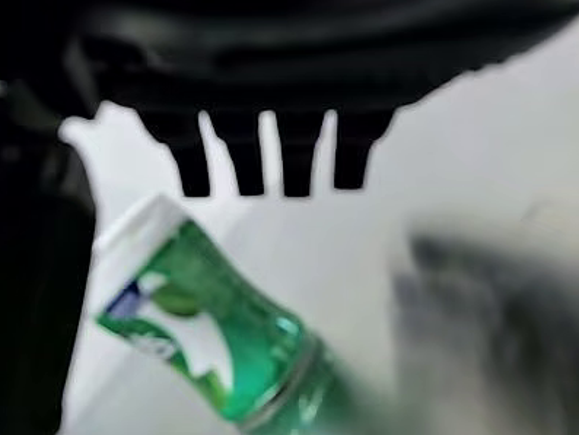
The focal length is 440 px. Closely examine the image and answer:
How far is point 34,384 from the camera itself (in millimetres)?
71

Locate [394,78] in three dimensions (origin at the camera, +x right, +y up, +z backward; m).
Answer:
(0.016, 0.022, -0.068)

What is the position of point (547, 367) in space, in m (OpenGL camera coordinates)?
(0.080, -0.046, -0.138)

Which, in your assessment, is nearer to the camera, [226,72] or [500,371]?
[226,72]

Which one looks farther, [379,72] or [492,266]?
[492,266]

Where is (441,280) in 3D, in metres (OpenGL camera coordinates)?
(0.055, -0.023, -0.162)

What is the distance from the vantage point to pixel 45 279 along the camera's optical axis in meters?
0.066

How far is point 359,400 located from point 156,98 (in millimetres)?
131

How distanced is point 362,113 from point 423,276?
89mm

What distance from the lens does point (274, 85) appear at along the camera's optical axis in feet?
0.223

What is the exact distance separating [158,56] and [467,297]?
0.134 m

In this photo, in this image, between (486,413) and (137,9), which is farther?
(486,413)

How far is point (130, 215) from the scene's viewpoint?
133 millimetres

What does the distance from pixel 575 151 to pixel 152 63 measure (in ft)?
0.502

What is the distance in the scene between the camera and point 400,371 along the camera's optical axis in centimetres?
15.6

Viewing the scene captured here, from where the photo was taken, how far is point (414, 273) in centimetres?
16.6

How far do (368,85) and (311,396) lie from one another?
113 millimetres

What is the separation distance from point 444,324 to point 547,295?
34 mm

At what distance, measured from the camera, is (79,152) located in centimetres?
6.9

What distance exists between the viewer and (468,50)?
6.2 centimetres

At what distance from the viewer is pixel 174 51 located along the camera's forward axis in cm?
5.9
